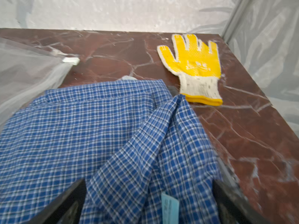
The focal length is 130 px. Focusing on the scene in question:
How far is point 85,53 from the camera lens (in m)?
0.297

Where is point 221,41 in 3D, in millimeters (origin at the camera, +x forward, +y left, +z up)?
(381, -216, 196)

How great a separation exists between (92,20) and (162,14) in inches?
8.16

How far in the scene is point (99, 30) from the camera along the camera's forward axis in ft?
1.257

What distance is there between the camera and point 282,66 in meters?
0.270

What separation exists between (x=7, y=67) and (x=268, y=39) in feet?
1.873

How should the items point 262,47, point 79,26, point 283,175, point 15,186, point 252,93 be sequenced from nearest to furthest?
point 15,186
point 283,175
point 252,93
point 262,47
point 79,26

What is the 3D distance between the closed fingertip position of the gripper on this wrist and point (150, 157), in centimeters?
3.9

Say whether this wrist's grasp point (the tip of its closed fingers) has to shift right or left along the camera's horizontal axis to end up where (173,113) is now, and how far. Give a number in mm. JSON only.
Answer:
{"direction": "right", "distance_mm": 30}

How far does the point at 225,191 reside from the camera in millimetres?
78

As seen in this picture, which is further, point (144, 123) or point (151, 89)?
point (151, 89)

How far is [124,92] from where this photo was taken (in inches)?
7.48

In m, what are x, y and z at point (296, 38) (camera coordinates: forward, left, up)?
(0.246, -0.284, 0.131)

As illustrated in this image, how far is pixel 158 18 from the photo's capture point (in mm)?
379

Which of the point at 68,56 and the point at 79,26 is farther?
the point at 79,26

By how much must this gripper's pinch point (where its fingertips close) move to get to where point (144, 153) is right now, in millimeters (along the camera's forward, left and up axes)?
(42, 5, 8)

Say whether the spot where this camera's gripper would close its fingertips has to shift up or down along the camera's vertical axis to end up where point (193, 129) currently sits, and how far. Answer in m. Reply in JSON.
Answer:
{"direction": "up", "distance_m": 0.033}

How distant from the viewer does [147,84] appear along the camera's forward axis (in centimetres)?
19.3

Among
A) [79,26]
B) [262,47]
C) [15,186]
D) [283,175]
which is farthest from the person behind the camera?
[79,26]

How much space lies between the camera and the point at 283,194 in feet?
0.522

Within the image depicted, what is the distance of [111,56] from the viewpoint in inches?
11.71

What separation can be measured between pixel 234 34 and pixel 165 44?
0.228 m

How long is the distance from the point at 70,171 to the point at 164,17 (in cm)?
42.6

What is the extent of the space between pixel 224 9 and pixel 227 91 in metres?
0.283

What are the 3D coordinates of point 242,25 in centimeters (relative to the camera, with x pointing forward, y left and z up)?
(36.3, -26.6, 23.1)

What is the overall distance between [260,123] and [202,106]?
10.1 centimetres

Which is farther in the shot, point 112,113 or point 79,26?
point 79,26
